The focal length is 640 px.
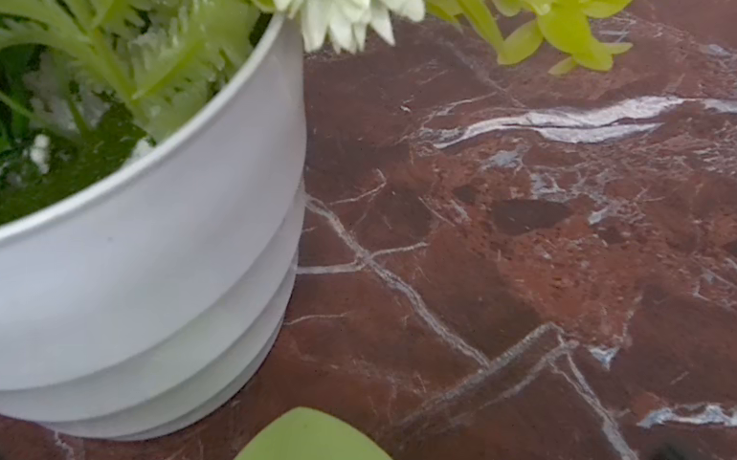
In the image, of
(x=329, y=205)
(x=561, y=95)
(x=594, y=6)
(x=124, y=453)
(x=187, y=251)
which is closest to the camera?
(x=187, y=251)

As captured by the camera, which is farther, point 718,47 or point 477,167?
point 718,47

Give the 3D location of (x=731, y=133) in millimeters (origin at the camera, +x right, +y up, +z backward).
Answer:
(136, 36, -250)

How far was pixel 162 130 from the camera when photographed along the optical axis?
0.393 ft

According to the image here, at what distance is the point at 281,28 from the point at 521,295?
0.435 ft

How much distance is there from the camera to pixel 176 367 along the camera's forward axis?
0.157 meters

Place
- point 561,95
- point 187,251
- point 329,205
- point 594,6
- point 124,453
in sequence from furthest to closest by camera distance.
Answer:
point 561,95 → point 329,205 → point 124,453 → point 594,6 → point 187,251

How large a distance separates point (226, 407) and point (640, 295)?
133 millimetres

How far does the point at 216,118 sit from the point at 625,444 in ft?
0.474

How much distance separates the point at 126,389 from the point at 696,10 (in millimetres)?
279

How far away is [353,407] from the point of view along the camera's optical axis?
0.201 m

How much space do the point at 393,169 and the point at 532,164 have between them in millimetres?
52

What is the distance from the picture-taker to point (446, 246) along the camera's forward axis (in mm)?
231

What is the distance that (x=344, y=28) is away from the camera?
0.357 feet

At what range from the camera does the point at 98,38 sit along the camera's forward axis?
11.0 cm

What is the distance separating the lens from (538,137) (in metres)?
0.256

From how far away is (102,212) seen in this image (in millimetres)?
102

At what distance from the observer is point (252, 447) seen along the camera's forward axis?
0.634 ft

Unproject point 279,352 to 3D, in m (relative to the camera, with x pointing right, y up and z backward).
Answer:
(-0.029, -0.035, -0.212)

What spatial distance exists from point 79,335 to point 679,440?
157mm

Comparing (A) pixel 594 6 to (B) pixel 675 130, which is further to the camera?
(B) pixel 675 130

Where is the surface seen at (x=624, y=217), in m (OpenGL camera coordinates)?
(0.088, 0.006, -0.232)

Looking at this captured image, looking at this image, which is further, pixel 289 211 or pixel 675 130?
pixel 675 130
